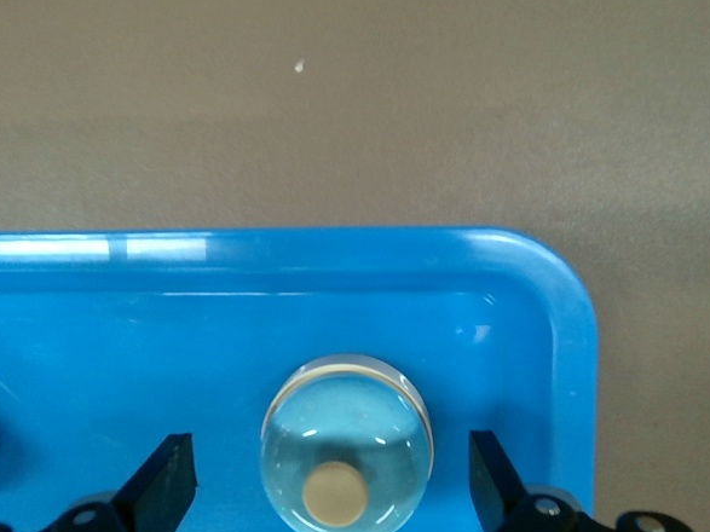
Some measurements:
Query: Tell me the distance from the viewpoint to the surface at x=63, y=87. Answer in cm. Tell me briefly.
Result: Depth: 18.8 cm.
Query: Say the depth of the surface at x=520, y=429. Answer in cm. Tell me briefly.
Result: Somewhere near 16.6 cm.
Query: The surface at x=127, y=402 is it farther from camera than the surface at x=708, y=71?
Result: Yep
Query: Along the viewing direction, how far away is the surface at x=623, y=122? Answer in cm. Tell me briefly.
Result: Around 16.9 cm.
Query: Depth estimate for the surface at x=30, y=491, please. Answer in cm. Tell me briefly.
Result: Somewhere near 20.0 cm.
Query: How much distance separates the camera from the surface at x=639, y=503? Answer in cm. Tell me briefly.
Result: Its depth is about 17.8 cm.
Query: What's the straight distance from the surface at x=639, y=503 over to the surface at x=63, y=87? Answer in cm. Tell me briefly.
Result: About 28.0 cm, straight-line.
